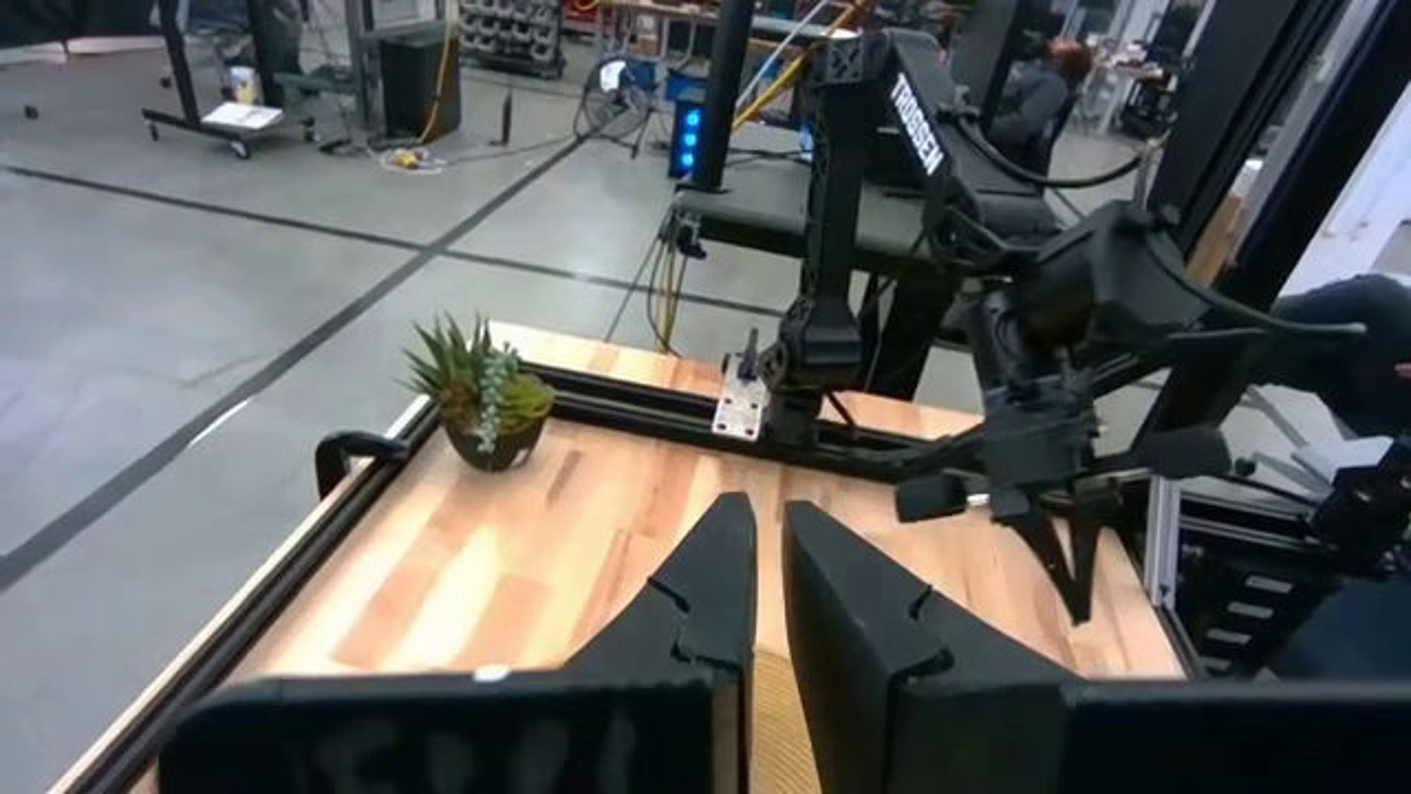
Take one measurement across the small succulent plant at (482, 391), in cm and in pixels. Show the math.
Actual span ≈ 13.3 cm
Edge pixels: (424, 327), (517, 430)
Span in the image = √((517 - 424)² + (430 - 327)²) = 139 px
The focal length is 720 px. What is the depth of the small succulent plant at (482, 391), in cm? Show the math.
Depth = focal length × actual span / span in the image = 720 × 13.3 / 139 = 68.9 cm
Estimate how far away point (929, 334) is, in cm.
105.4
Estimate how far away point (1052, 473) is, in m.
0.40
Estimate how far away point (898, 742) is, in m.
0.06
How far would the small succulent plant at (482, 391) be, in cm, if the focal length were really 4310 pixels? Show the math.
Depth = focal length × actual span / span in the image = 4310 × 13.3 / 139 = 412.4 cm
